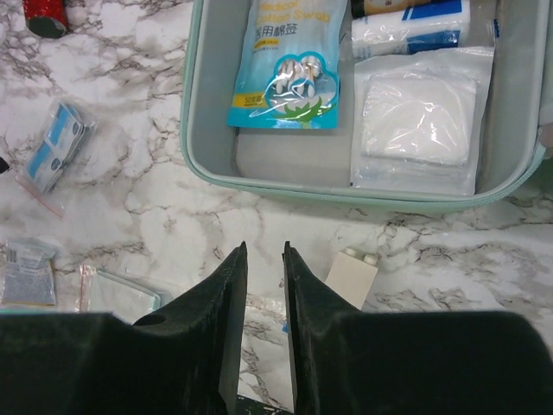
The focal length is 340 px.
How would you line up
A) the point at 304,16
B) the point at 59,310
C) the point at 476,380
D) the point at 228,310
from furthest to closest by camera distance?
the point at 59,310 > the point at 304,16 > the point at 228,310 > the point at 476,380

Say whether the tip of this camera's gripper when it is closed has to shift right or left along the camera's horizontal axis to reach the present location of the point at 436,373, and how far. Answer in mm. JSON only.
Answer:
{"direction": "right", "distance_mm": 20}

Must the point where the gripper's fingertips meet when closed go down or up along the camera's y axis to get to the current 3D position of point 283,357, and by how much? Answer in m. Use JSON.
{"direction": "down", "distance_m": 0.111}

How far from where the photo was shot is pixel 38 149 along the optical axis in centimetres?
39.6

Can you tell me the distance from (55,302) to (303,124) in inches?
13.41

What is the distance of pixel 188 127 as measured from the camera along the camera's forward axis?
24.7 centimetres

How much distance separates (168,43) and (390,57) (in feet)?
0.758

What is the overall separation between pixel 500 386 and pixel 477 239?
0.864 ft

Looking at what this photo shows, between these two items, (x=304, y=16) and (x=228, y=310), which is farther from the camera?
(x=304, y=16)

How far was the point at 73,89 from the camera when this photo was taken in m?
0.393

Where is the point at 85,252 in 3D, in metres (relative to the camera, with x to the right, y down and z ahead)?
(-0.214, 0.048, 0.372)

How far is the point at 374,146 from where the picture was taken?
0.262 m

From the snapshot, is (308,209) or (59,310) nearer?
(308,209)

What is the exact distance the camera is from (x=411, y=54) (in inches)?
10.31

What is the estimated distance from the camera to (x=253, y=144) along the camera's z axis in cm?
31.2

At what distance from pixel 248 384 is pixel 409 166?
23.5cm

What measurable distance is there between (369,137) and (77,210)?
325 millimetres

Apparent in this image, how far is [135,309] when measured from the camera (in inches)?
13.16

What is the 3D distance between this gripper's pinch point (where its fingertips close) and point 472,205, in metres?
0.122

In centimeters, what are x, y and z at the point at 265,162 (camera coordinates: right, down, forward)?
(-1.2, -4.3, 30.9)

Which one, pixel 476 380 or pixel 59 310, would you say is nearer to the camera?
pixel 476 380

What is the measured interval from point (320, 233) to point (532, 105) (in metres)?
0.170

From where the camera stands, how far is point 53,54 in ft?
1.337

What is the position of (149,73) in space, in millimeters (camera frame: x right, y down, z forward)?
(-138, -145, 361)

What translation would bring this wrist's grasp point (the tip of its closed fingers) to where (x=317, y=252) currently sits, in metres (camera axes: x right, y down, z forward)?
(0.039, 0.017, 0.145)

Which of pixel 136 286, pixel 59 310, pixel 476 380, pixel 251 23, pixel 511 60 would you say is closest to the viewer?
pixel 476 380

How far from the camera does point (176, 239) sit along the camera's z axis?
33.8 cm
